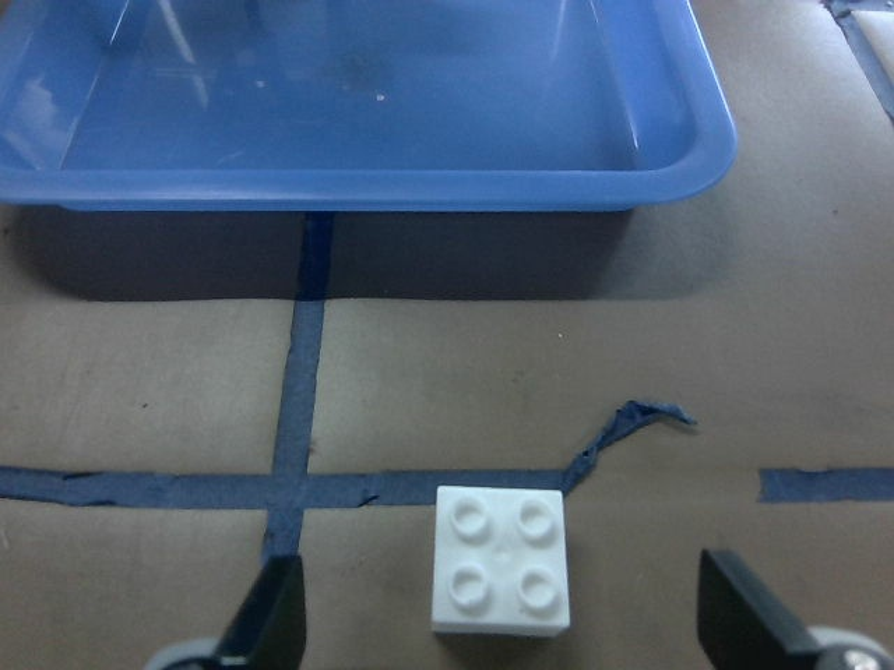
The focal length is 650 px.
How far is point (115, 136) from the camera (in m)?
0.250
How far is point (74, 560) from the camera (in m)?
0.171
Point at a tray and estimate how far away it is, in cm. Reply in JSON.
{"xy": [449, 105], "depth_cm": 26.6}
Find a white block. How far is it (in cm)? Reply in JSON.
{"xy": [500, 571], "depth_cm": 15.5}
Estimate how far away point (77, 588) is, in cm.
16.7
